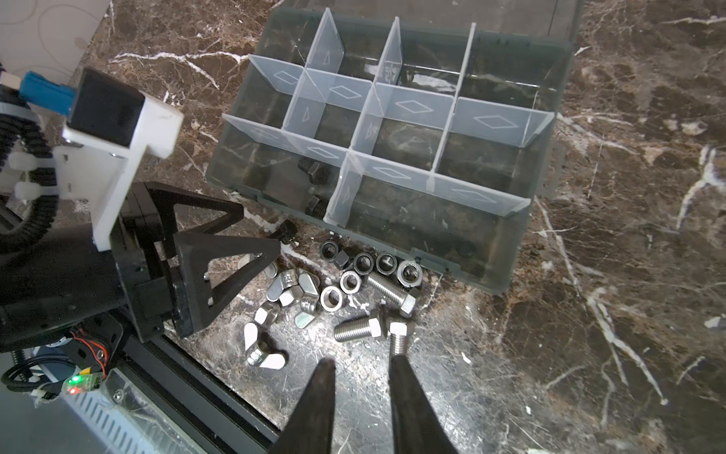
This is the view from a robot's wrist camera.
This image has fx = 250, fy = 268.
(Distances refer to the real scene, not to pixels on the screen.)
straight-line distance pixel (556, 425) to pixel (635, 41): 12.8 inches.
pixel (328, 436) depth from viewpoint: 3.0 inches.
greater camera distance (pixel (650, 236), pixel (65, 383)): Pixel (65, 383).
